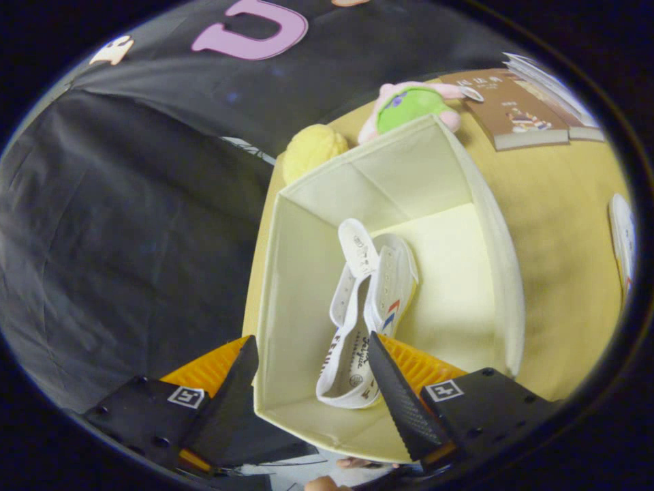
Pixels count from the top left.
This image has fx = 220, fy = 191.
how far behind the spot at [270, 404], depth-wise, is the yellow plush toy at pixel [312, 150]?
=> 0.238 m.
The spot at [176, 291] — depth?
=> 0.482 m.
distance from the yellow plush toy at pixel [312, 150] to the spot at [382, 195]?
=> 0.222 m.
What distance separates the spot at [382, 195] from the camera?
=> 0.235 m.
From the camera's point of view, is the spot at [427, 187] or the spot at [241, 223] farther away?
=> The spot at [241, 223].
